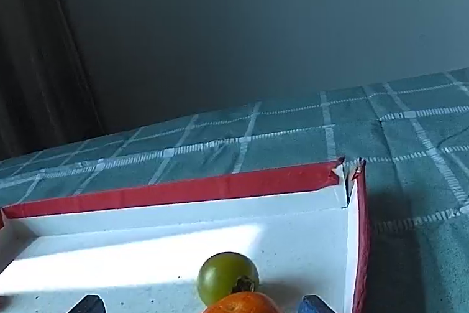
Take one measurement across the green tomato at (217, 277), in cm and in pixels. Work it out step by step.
Real span: about 3.4 cm
Edge pixels: (196, 285), (254, 265)
Span in the image = sqrt((254 - 196)^2 + (285 - 265)^2) = 61 px
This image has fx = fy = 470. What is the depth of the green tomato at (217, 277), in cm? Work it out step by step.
Depth = focal length * real span / span in the image = 470 * 3.4 / 61 = 26.2 cm
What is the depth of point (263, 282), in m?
0.271
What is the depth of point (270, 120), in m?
0.550
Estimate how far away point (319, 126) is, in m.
0.493
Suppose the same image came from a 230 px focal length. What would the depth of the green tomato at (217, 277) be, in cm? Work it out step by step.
Depth = focal length * real span / span in the image = 230 * 3.4 / 61 = 12.8 cm
